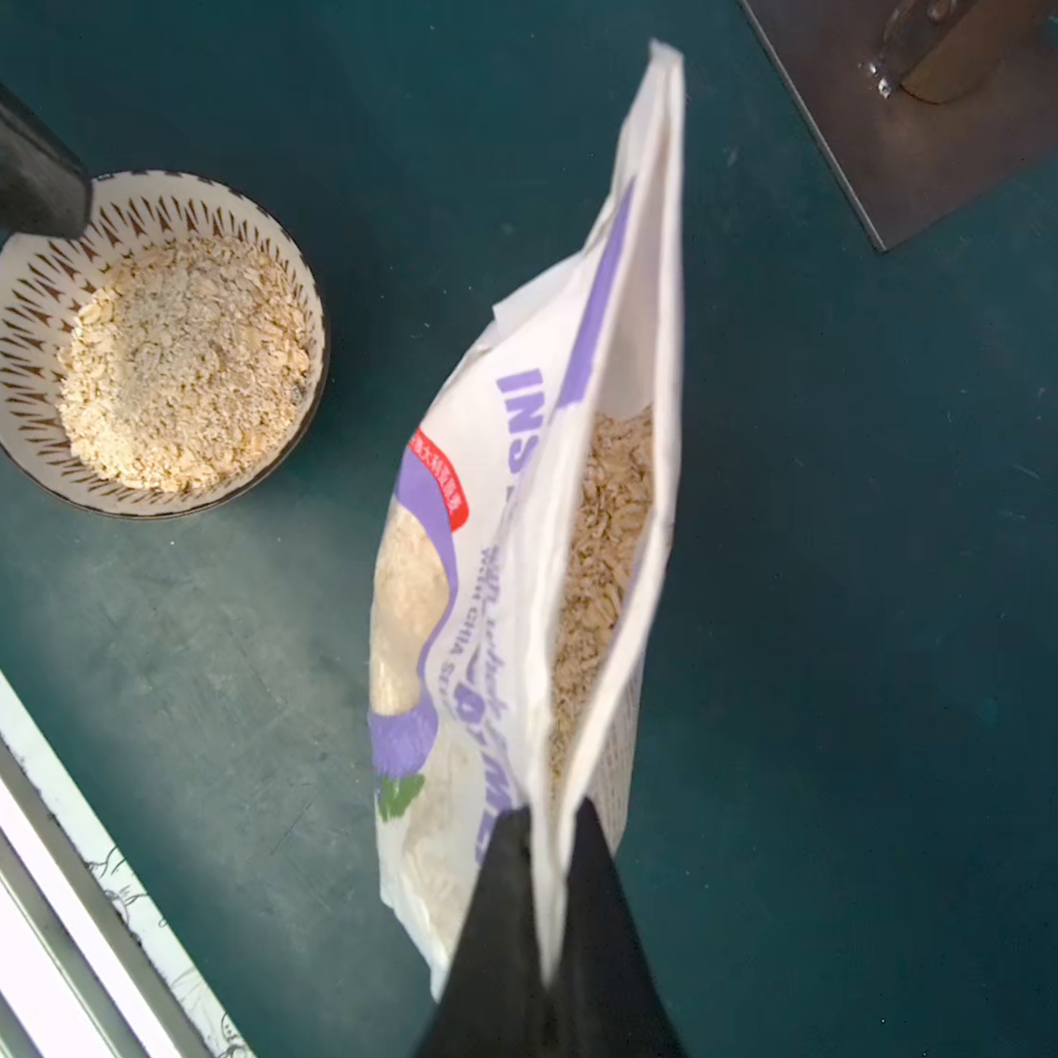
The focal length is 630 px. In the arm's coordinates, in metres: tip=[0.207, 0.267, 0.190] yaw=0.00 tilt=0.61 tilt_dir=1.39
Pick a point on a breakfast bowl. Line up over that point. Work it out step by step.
Breakfast bowl: pixel (12, 335)
Going straight down, the gripper lands at: (470, 687)
Offset right in the image ≈ -0.158 m
Offset up in the image ≈ 0.116 m
Image right, in the arm's axes = (cos(yaw), sin(yaw)) = (cos(0.00), sin(0.00)) = (1.000, 0.000)
Image up, in the arm's axes = (-sin(yaw), cos(yaw)) = (0.000, 1.000)
Move = offset right · image right + offset up · image up = -0.158 · (1.000, 0.000) + 0.116 · (0.000, 1.000) = (-0.158, 0.116) m
New position = tip + move = (0.207, 0.267) + (-0.158, 0.116) = (0.049, 0.383) m
Distance to move = √((-0.158)² + 0.116²) = 0.196 m
Lined up already (within 0.02 m)? 0.196 ≥ 0.02, so no
